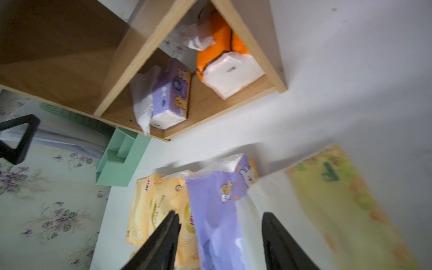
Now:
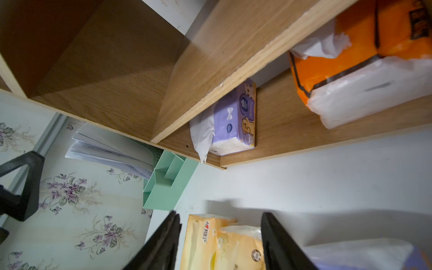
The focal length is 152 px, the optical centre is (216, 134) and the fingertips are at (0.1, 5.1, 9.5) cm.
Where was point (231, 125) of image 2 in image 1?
[164, 101]
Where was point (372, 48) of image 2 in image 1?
[222, 46]
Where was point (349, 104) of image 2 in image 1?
[225, 81]
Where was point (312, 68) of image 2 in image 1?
[200, 56]
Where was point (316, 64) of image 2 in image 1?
[202, 54]
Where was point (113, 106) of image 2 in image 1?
[52, 82]
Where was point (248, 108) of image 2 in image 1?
[181, 88]
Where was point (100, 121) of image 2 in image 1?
[39, 95]
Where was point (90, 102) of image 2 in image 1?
[27, 77]
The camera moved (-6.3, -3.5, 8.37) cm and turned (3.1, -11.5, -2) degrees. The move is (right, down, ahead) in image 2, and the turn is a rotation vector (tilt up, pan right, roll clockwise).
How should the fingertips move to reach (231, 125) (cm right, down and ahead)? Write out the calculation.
In image 1: (164, 101)
Lens distortion: small
With the camera's turn undone = (164, 101) rotated by (-3.1, 11.5, 2) degrees = (198, 110)
Disparity in x = 198 − 231 = -33 px
Pixels from centre = 198 − 216 = -18 px
Depth = (focal length × move right − pixels from centre × move ahead) / disparity = (152 × (-6.3) − (-18) × 8.37) / (-33) = (-957.6 − (-150.66)) / (-33) = -806.94 / (-33) = 24.5 cm
Right of the camera ≈ 2.4 cm
Down from the camera ≈ -1.3 cm
Offset = (right, down, depth) − fingertips = (2.4, -1.3, 24.5) − (0.1, 5.1, 9.5) = (2.3, -6.4, 15.0) cm
If I closed now, would that point be between the fingertips? no
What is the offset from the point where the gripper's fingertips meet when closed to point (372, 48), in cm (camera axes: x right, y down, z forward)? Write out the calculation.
In image 1: (222, 46)
Lens distortion: small
With the camera's turn undone = (222, 46) rotated by (-3.1, 11.5, 2) degrees = (256, 55)
Disparity in x = 256 − 372 = -116 px
Pixels from centre = 256 − 216 = 40 px
Depth = (focal length × move right − pixels from centre × move ahead) / disparity = (152 × (-6.3) − 40 × 8.37) / (-116) = (-957.6 − 334.8) / (-116) = -1292.4 / (-116) = 11.1 cm
Right of the camera ≈ 11.4 cm
Down from the camera ≈ -5.9 cm
Offset = (right, down, depth) − fingertips = (11.4, -5.9, 11.1) − (0.1, 5.1, 9.5) = (11.3, -11.0, 1.6) cm
If I closed now, would that point be between the fingertips? no
